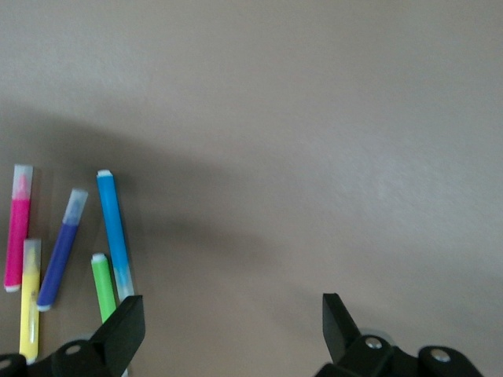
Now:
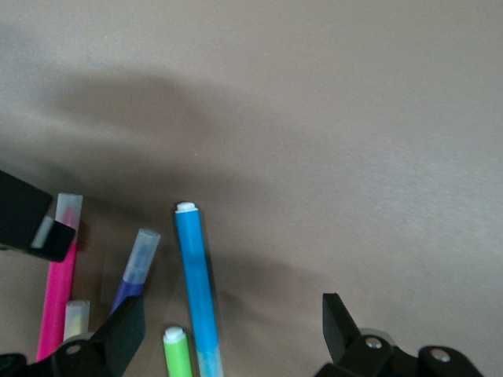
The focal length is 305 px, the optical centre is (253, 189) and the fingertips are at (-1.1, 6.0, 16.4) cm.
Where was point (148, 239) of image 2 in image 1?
[79, 195]
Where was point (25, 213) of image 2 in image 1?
out of view
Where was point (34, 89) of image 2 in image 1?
out of view
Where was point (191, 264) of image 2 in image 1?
[107, 212]
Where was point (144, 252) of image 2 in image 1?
[76, 204]
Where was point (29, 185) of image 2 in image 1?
out of view
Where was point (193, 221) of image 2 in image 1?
[109, 184]
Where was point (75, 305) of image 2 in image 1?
[30, 241]
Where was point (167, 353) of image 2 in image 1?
[94, 270]
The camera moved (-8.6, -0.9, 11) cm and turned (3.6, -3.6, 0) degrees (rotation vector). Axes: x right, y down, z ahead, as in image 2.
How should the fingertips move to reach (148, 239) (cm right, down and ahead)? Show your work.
Same point in image 1: (79, 195)
Lens distortion: small
With the camera's turn undone = (79, 195) rotated by (-3.6, 3.6, 0) degrees = (103, 214)
Parallax in x = 103 − 148 = -45 px
Pixels from centre = 103 − 253 = -150 px
Depth = (focal length × move right − pixels from centre × move ahead) ÷ parallax = (305 × (-8.6) − (-150) × 11) ÷ (-45) = (-2623 − (-1650)) ÷ (-45) = -973 ÷ (-45) = 21.6 cm
Right of the camera = (x − centre x) × depth ÷ focal length = (148 − 253) × 21.6 ÷ 305 = -7.4 cm
Down from the camera = (y − centre y) × depth ÷ focal length = (239 − 189) × 21.6 ÷ 305 = 3.5 cm
Offset = (right, down, depth) − fingertips = (-7.4, 3.5, 21.6) − (-1.1, 6.0, 16.4) = (-6.3, -2.5, 5.2) cm
If I closed now, would that point be between the fingertips? no
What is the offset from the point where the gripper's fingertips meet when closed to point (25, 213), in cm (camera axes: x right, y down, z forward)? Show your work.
Same point in image 1: out of view, so can't triangulate
Estimated depth ≈ 15.1 cm
Right of the camera = (x − centre x) × depth ÷ focal length = (25 − 253) × 15.1 ÷ 305 = -11.3 cm
Down from the camera = (y − centre y) × depth ÷ focal length = (213 − 189) × 15.1 ÷ 305 = 1.2 cm
Offset = (right, down, depth) − fingertips = (-11.3, 1.2, 15.1) − (-1.1, 6.0, 16.4) = (-10.2, -4.8, -1.3) cm
If I closed now, would that point be between the fingertips? no
